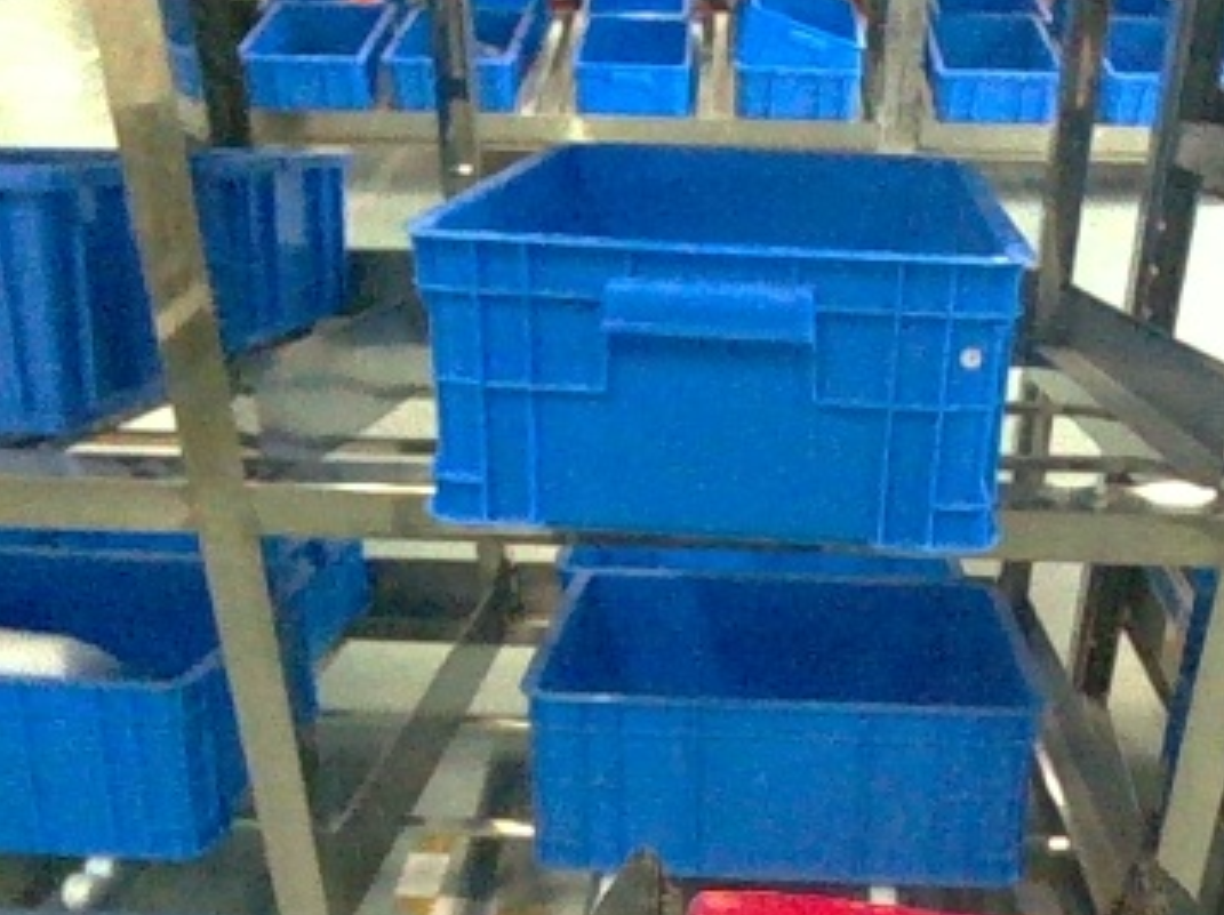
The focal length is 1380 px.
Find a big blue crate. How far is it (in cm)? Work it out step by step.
Location: (687, 337)
Edges: (435, 329), (1007, 359)
Size in pixels = √((1007 − 435)² + (359 − 329)²) = 573 px
Real size ≈ 29.7 cm
Depth = focal length × real size / size in pixels = 1380 × 29.7 / 573 = 71.5 cm
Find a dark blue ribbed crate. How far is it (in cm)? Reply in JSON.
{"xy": [18, 765], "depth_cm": 113.5}
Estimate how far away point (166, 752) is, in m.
1.124
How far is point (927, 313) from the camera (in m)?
0.689
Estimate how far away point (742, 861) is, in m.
1.169
